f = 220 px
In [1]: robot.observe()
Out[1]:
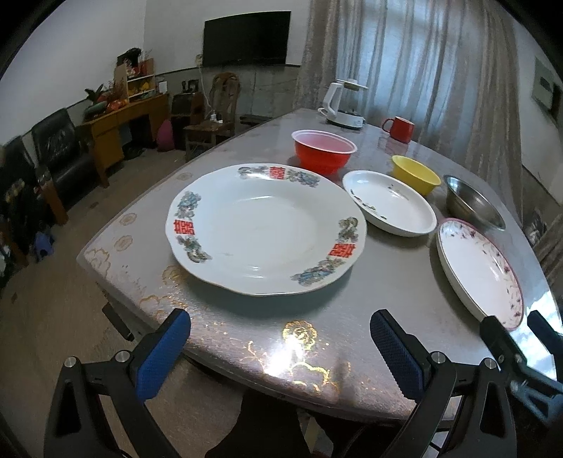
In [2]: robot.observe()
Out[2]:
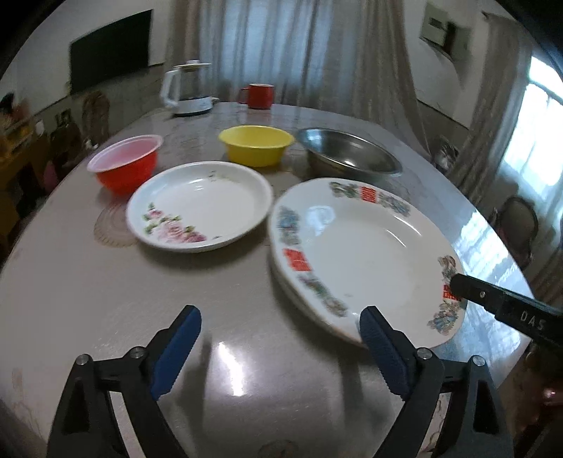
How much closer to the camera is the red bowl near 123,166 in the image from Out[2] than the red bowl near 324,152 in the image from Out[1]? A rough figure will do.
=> 0.11m.
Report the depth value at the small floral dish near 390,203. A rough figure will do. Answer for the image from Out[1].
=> ~0.31m.
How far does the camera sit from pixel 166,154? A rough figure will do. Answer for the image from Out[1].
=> ~2.21m.
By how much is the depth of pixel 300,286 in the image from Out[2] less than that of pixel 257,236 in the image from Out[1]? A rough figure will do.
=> 0.09m.
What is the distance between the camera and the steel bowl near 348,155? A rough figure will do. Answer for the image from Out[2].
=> ~0.35m.
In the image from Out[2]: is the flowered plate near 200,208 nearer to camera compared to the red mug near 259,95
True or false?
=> True.
